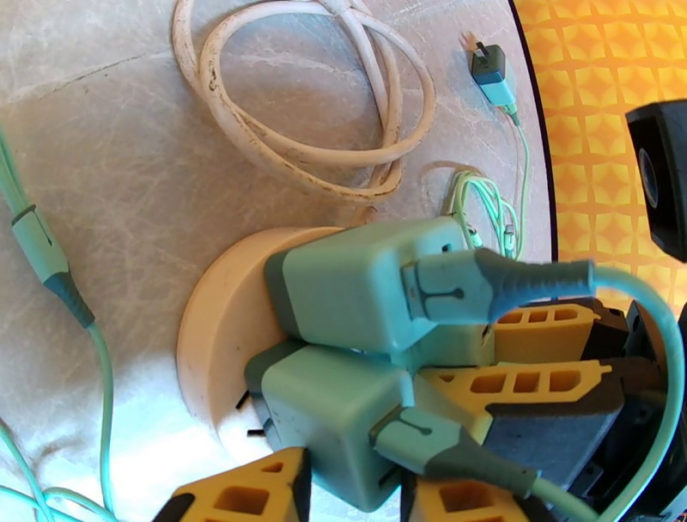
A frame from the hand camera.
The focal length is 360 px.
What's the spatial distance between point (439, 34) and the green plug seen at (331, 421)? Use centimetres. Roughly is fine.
27 centimetres
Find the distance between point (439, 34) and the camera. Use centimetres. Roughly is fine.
22 centimetres
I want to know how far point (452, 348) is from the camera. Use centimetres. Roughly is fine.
11 centimetres
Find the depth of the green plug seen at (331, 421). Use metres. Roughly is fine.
0.07 metres
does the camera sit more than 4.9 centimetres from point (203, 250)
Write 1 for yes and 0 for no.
1
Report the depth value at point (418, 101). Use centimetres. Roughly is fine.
20 centimetres
